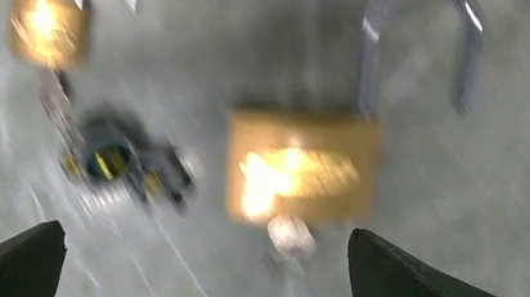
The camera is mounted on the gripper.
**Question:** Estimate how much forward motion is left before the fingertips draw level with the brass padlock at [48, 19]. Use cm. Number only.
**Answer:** 9.8

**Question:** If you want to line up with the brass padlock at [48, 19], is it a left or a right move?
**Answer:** left

